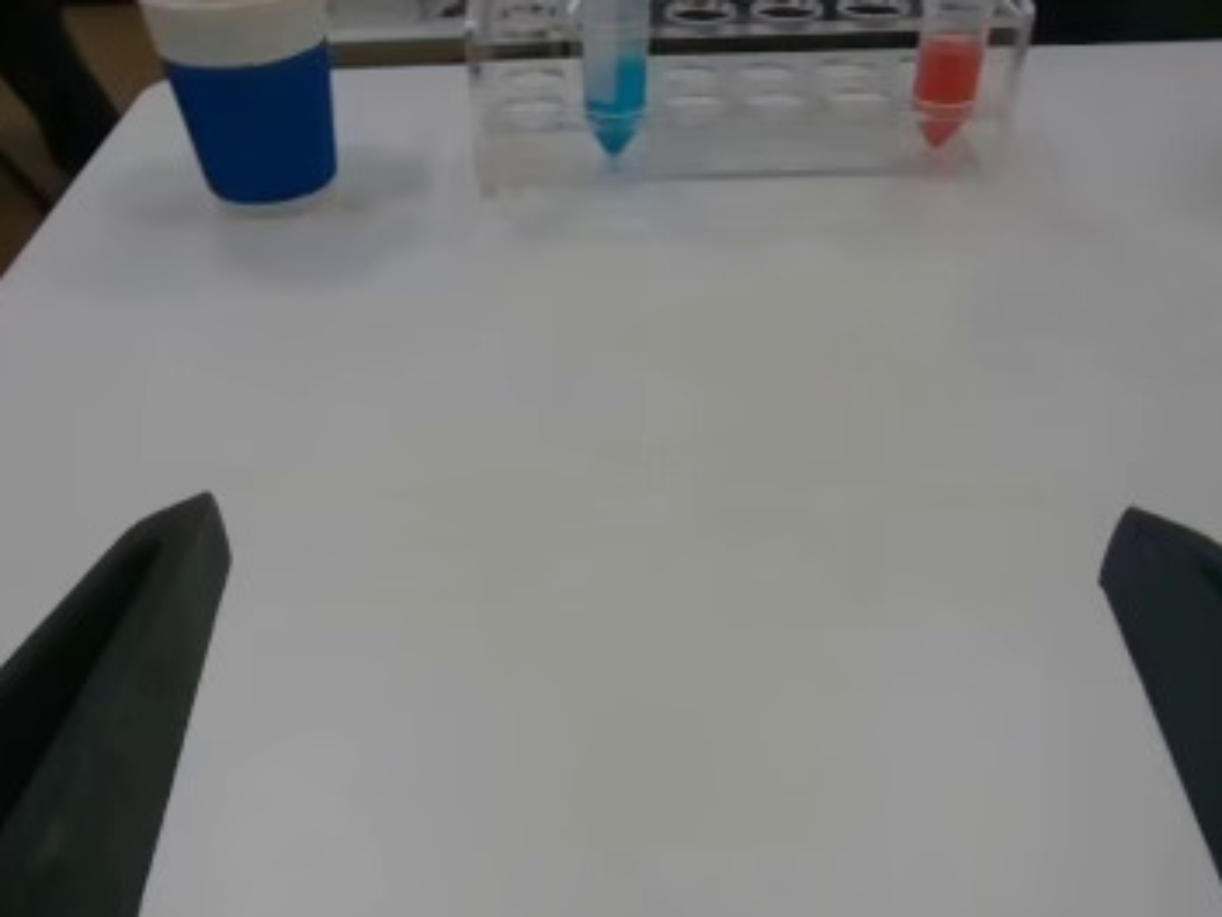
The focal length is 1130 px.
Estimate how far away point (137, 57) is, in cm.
284.2
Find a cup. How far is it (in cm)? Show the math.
Position in the image: (234, 12)
Endpoints: (174, 88), (326, 79)
Size in pixels = sqrt((326 - 174)^2 + (88 - 79)^2) = 152 px
True size ≈ 6.2 cm
Distance from the camera = focal length * true size / size in pixels = 1130 * 6.2 / 152 = 46.1 cm
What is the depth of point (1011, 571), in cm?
32.2
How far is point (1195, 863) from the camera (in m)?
0.252
